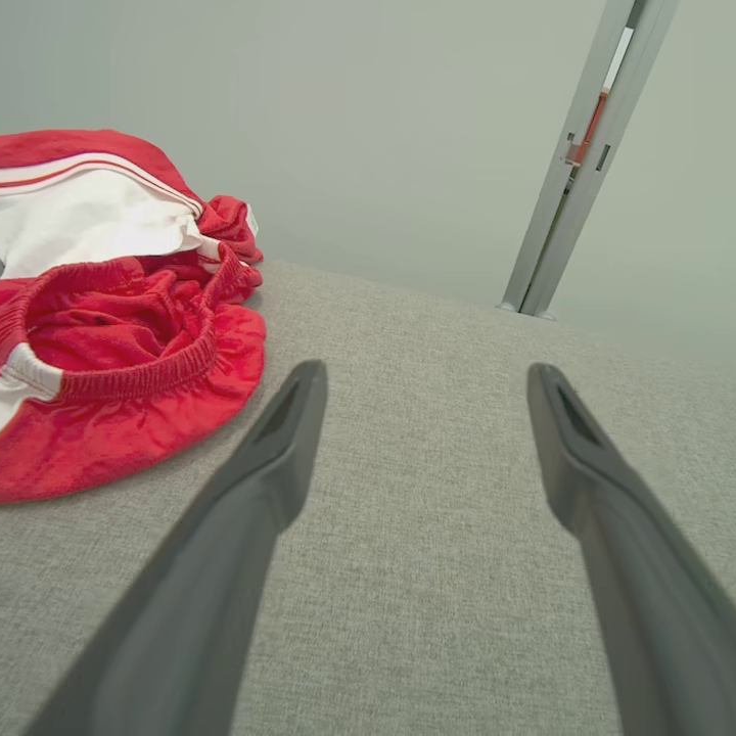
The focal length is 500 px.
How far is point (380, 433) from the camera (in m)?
0.286
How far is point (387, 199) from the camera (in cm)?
72.0
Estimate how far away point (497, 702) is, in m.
0.187
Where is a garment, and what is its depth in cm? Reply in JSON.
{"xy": [85, 336], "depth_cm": 24.3}
